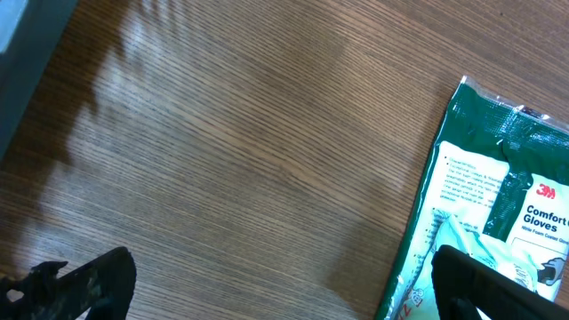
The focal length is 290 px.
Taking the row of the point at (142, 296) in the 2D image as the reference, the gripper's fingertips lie above it.
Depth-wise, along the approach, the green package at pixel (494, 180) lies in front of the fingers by 4in.
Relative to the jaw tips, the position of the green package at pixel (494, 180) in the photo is higher.
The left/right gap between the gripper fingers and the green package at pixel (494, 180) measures 6in to the right.
